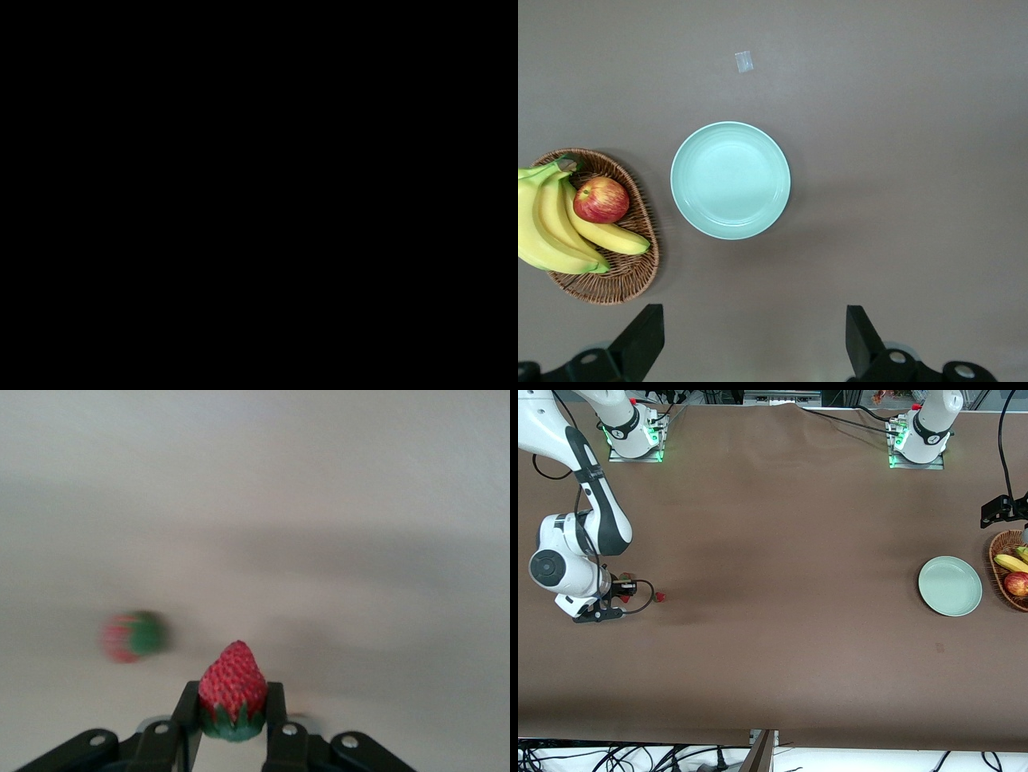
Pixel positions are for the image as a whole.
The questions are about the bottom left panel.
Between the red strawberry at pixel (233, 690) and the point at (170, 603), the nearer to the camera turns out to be the red strawberry at pixel (233, 690).
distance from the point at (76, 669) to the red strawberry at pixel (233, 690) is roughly 15.6 centimeters
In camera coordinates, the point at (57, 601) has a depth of 23.0 centimeters.
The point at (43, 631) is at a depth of 23.6 centimeters.
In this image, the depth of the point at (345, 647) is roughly 23.3 centimeters.
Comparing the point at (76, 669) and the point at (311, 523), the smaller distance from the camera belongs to the point at (311, 523).
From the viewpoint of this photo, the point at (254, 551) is 21.6 centimeters away.
